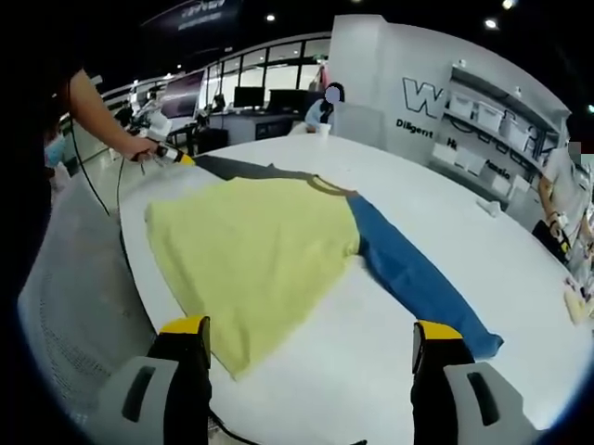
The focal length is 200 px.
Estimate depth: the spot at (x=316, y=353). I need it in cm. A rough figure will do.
18cm

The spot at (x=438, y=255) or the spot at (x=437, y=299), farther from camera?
The spot at (x=438, y=255)

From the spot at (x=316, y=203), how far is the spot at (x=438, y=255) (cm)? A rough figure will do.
27cm

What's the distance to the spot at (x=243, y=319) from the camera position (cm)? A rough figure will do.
19cm

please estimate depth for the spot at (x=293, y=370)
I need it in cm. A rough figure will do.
16cm

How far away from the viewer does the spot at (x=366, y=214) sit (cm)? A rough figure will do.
39cm

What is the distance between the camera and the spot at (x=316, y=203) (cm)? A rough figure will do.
40cm

